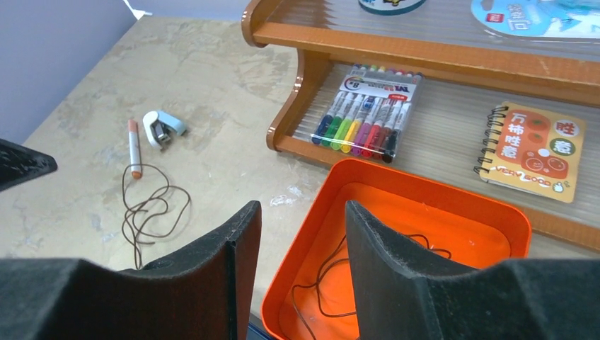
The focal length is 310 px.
Look at the orange tray located at column 471, row 226: is the stapler to its left or its right in the photo?

left

What horizontal direction, left or right, takes the stapler to the small notebook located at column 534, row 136 in this picture?

right

Along the gripper's pointing axis, does a displacement of 20 cm leave the fingertips short of the plane level with the small notebook? (Y/N)

N

Does moving the stapler to where the orange tray located at column 471, row 226 is mean moving it farther from the camera or closer to the camera?

closer

To get the orange tray located at column 471, row 226 onto the small notebook, is the required image direction down or up?

up

To land on the orange tray located at column 471, row 226, should the stapler move up or down on screen?

down

